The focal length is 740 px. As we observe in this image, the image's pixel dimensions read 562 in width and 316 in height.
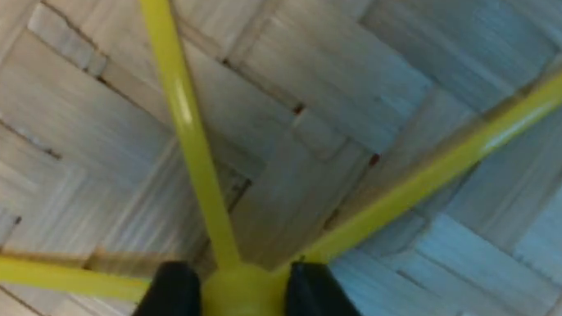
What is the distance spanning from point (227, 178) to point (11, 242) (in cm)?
4.1

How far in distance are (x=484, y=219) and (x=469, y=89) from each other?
0.075ft

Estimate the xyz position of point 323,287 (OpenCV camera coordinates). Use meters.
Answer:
(0.006, 0.018, 0.106)

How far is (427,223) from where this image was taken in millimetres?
126

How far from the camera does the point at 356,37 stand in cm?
11.7

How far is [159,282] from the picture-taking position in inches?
4.19

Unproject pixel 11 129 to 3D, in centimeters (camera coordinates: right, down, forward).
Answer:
(-4.4, -0.5, 11.9)

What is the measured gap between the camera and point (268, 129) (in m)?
0.119

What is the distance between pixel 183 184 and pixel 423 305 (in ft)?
0.150

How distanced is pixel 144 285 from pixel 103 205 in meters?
0.016

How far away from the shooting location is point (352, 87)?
0.388 ft

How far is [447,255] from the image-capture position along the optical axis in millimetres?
128

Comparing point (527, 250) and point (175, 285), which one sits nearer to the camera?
point (175, 285)

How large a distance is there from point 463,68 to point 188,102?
0.144 feet

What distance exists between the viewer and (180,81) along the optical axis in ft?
0.378

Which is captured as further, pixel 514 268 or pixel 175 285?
pixel 514 268

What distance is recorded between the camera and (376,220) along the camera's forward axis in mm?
123

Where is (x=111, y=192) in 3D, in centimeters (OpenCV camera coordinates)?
(-2.8, 0.6, 12.0)

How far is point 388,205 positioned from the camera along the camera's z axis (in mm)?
123

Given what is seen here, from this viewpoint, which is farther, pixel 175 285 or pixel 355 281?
pixel 355 281
